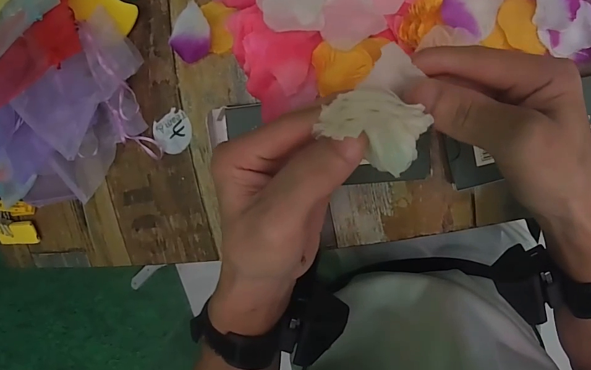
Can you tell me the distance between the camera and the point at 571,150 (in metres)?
0.132

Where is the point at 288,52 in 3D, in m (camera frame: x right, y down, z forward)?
(-0.007, -0.088, 0.246)

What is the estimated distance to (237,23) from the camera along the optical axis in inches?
10.33

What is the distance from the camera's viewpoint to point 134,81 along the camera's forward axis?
12.15 inches

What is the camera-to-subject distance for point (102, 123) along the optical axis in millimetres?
320

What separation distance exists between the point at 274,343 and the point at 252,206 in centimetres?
12.5

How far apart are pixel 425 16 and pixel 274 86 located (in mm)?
115

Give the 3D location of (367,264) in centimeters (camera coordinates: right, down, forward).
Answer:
(7.1, 8.1, 37.6)

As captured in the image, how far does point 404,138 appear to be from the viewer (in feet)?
0.514

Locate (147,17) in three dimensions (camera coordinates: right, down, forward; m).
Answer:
(-0.137, -0.140, 0.293)

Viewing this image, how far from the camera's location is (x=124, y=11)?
0.282 metres

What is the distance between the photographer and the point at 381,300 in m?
0.294

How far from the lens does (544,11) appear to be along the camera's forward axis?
20.1 centimetres

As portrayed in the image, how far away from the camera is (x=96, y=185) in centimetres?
33.8
